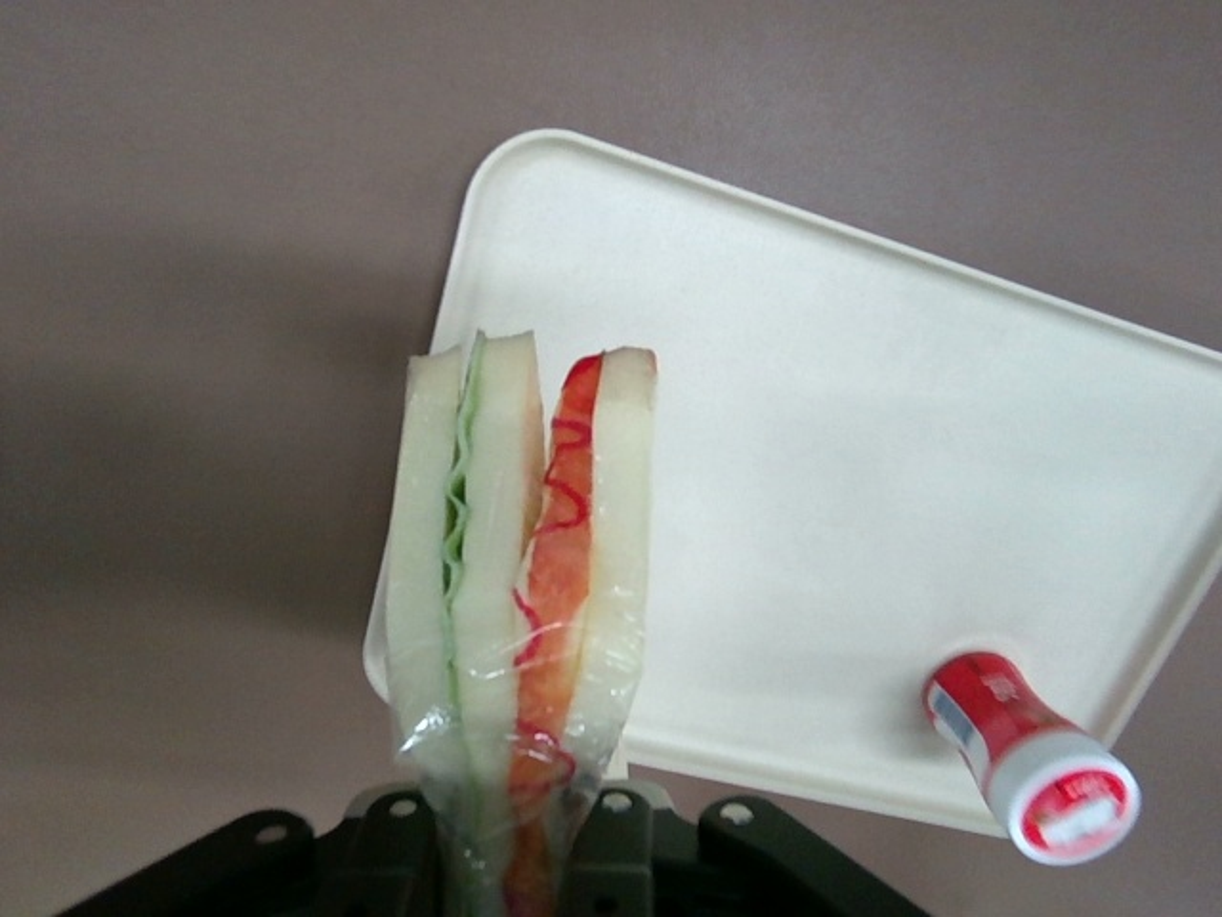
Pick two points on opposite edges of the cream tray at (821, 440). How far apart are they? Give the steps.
Physical size: about 27.3 cm
Opposite edges: (708, 778), (891, 243)
Apparent size = sqrt((891 - 708)^2 + (778 - 243)^2) = 565 px
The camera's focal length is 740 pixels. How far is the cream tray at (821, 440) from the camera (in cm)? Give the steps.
Distance from the camera = focal length * physical size / apparent size = 740 * 27.3 / 565 = 35.8 cm
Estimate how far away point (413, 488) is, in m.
0.13
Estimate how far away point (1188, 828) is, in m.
0.41
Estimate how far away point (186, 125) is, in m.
0.28
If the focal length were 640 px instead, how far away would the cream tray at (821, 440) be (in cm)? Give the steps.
Distance from the camera = focal length * physical size / apparent size = 640 * 27.3 / 565 = 30.9 cm
